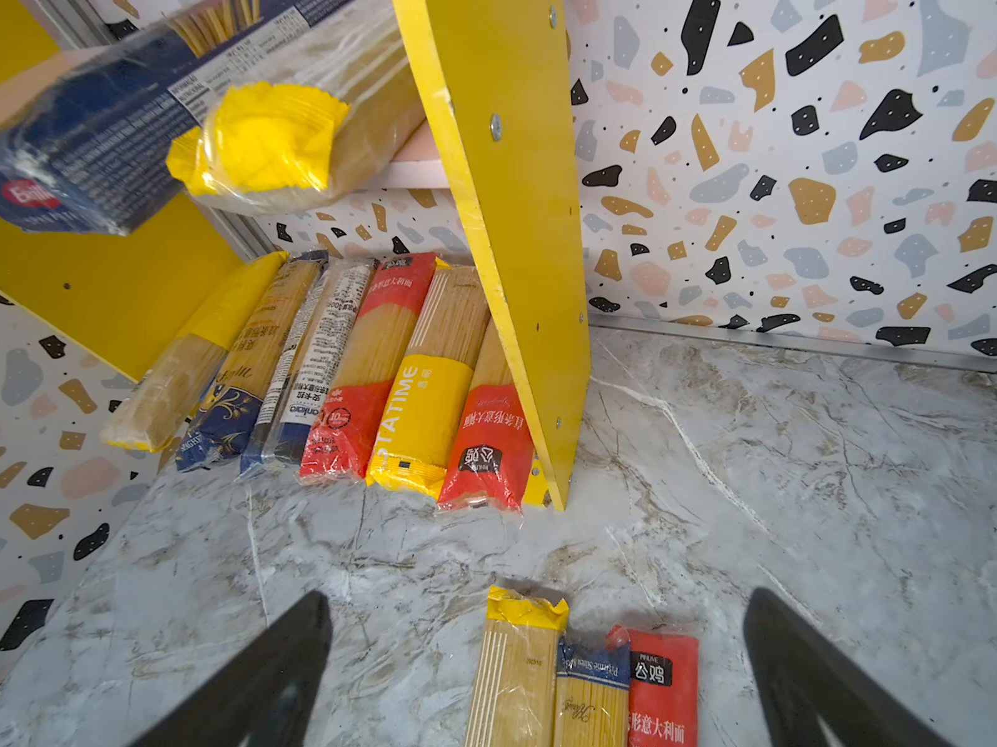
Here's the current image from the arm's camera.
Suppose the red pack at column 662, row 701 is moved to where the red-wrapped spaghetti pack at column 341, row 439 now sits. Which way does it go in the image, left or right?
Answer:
left
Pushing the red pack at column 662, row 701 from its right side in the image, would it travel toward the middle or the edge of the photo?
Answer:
the middle
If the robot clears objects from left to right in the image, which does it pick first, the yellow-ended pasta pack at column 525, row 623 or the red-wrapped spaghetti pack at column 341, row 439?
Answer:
the red-wrapped spaghetti pack
